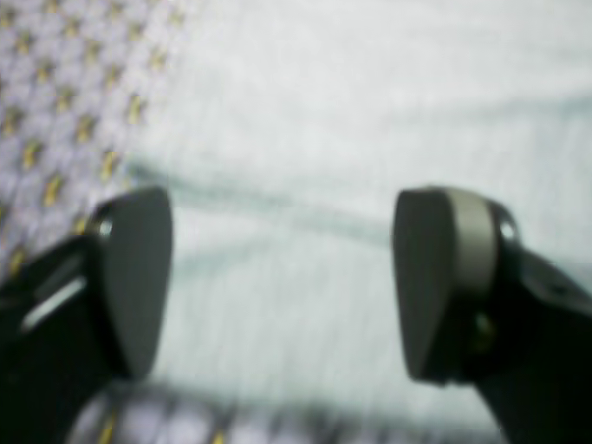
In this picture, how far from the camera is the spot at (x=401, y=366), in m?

The z-distance from the camera to the spot at (x=401, y=366) is 0.184 meters.

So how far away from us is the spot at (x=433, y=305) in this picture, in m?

The spot at (x=433, y=305) appears at a camera distance of 0.088 meters.

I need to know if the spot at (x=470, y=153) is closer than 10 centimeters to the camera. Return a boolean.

false

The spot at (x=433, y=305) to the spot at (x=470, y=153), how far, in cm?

The distance of the spot at (x=433, y=305) from the spot at (x=470, y=153) is about 18.0 centimeters.

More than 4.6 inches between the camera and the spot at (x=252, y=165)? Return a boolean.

true

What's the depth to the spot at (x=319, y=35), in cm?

Along the camera's viewing axis, the spot at (x=319, y=35) is 28.9 centimeters out.

